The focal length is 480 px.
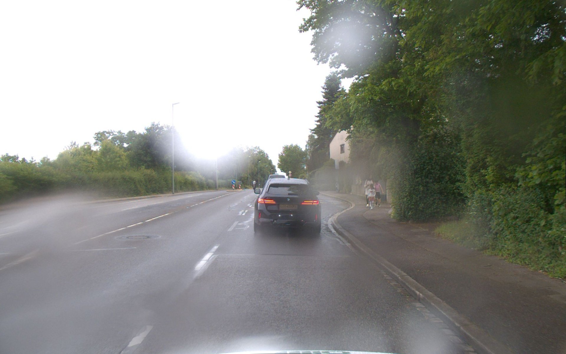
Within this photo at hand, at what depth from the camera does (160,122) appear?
5627 cm

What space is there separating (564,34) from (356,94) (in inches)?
371

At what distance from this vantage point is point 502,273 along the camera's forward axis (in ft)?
23.4

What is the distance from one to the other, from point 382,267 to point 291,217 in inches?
161

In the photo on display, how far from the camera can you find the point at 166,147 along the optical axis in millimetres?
55171

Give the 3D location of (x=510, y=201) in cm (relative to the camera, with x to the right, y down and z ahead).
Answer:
(391, 46, 834)

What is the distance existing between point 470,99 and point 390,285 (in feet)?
14.1

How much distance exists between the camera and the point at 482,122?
9273 millimetres

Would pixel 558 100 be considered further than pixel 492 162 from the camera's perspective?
No

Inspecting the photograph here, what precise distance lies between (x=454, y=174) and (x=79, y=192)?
31514mm

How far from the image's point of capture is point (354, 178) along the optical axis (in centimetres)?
4219

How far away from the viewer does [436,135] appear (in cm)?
1617

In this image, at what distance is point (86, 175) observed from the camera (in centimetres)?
3908

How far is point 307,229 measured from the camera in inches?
492

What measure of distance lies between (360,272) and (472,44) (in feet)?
13.6

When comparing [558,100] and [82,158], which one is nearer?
[558,100]

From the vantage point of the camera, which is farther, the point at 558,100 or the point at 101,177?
the point at 101,177

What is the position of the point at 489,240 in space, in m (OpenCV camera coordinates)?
(3.95, 1.24, 9.33)

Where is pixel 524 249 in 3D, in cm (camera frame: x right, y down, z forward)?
(383, 116, 770)

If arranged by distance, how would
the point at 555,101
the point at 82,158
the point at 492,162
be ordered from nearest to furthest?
the point at 555,101
the point at 492,162
the point at 82,158

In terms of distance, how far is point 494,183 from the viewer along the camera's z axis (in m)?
9.17

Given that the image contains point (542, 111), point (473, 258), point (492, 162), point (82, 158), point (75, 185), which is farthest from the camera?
point (82, 158)

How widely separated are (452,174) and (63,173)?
30386mm
